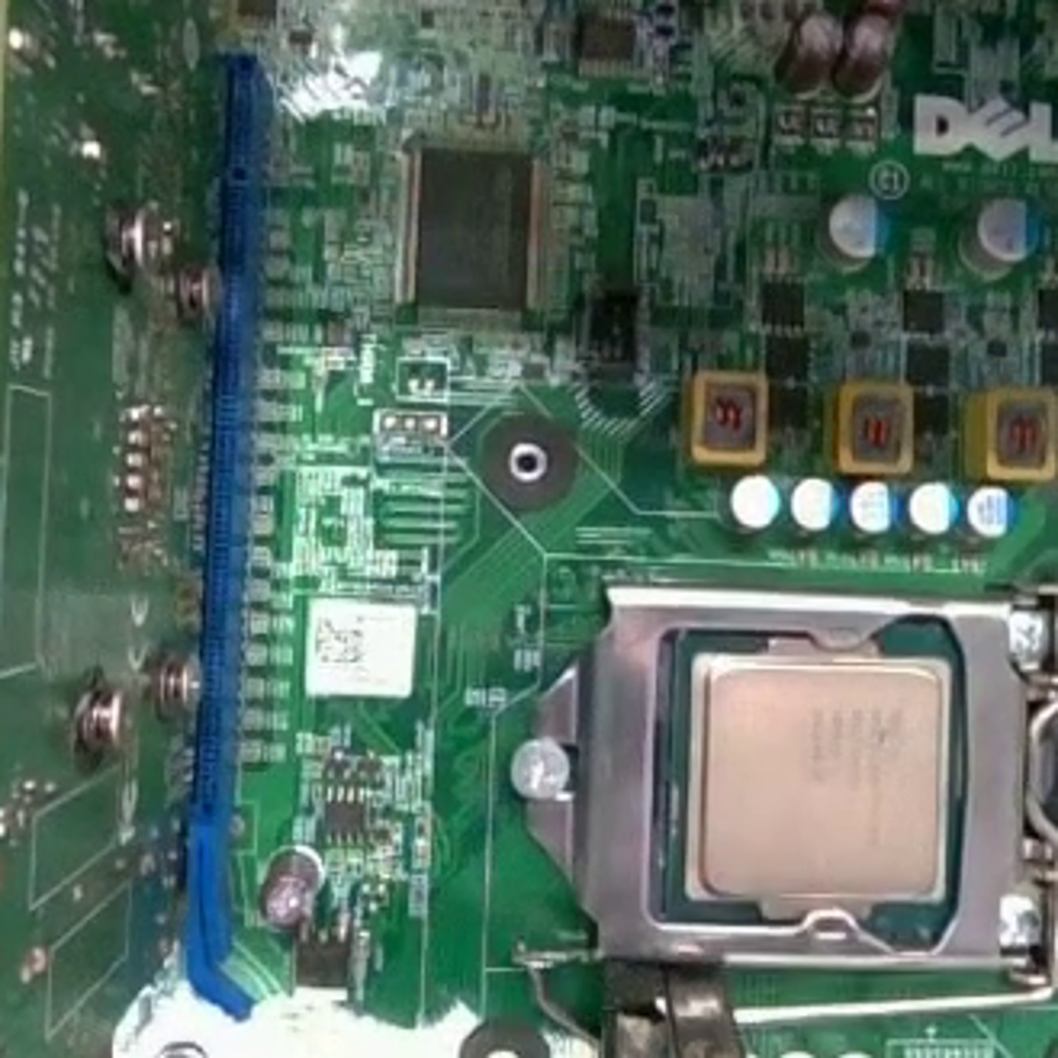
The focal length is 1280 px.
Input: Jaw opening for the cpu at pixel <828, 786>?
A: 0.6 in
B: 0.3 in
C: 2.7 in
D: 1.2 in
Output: D
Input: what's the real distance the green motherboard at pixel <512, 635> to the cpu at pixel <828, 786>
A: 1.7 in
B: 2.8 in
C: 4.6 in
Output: A
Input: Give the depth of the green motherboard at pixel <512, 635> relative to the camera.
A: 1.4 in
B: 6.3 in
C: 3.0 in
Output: B
